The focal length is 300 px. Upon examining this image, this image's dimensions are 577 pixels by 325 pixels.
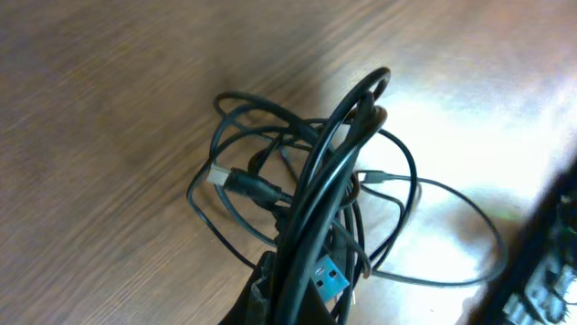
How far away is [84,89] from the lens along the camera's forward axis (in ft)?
0.62

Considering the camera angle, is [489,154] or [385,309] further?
[489,154]

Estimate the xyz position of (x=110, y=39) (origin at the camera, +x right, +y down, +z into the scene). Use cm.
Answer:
(-11.8, -8.1, 19.4)

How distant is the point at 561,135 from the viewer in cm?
39.3

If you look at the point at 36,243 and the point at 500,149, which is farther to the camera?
the point at 500,149

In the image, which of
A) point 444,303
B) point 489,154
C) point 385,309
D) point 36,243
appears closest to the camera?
point 36,243

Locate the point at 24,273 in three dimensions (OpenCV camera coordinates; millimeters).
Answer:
(-162, 68, 180)

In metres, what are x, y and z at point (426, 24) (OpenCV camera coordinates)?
(0.140, -0.140, 0.298)

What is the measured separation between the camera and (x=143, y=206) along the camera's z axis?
8.04 inches

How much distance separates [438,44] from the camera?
30.6 centimetres

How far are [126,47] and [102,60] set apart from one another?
0.02 metres

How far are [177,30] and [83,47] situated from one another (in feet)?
0.20

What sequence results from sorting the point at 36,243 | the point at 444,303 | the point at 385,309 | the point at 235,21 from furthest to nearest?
1. the point at 444,303
2. the point at 385,309
3. the point at 235,21
4. the point at 36,243

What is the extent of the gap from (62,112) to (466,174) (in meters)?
0.37

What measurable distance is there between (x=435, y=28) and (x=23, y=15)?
0.34 metres

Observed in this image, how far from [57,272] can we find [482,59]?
0.43 metres

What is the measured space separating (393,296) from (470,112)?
0.21 m

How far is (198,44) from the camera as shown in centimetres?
21.6

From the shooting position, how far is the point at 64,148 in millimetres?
186

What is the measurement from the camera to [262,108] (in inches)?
9.23

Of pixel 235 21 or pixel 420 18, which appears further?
pixel 420 18

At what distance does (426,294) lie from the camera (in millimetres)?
307

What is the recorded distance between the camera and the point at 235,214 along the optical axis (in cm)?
22.7
